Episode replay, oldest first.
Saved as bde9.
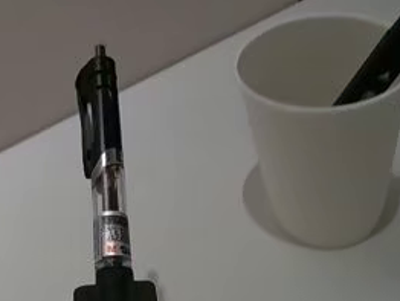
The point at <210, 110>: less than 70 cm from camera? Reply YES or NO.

YES

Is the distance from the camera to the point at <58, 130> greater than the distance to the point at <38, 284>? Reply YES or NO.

YES

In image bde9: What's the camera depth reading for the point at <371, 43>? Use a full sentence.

Seen from the camera, the point at <371, 43> lies at a depth of 34.0 cm.

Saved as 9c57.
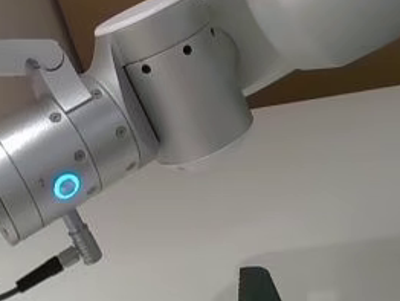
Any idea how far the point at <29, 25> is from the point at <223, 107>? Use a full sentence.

A string stretched from the point at <29, 25> to the point at <223, 107> would measure 60.0 cm.

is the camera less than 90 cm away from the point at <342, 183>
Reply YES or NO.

YES

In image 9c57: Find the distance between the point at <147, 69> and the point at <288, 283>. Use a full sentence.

The distance of the point at <147, 69> from the point at <288, 283> is about 27.5 cm.

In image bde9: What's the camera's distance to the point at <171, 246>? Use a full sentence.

The estimated depth of the point at <171, 246> from the camera is 34.5 cm.

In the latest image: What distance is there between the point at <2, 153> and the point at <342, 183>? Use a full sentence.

The actual distance between the point at <2, 153> and the point at <342, 183> is close to 43.6 cm.

